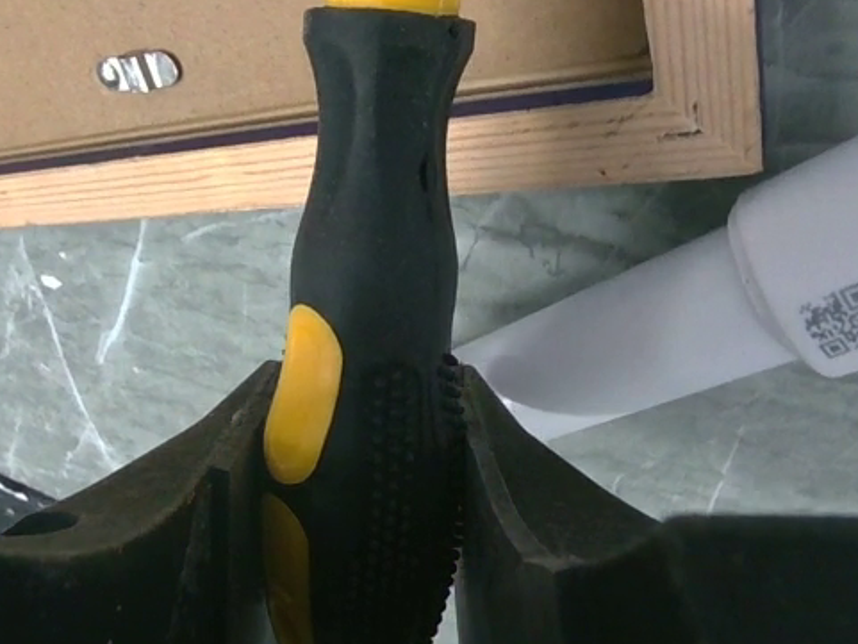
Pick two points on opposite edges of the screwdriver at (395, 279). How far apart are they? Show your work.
Physical span ≈ 2.2 cm
Endpoints: (291, 276), (455, 282)
Span in the image = √((455 - 291)² + (282 - 276)²) = 164 px
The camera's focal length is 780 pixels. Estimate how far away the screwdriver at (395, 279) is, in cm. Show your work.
Distance from the camera = focal length · physical span / span in the image = 780 · 2.2 / 164 = 10.5 cm
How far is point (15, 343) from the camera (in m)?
0.27
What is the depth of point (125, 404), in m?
0.27
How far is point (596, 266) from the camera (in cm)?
16.1
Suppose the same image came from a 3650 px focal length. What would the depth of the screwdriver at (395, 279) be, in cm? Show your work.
Distance from the camera = focal length · physical span / span in the image = 3650 · 2.2 / 164 = 49.0 cm
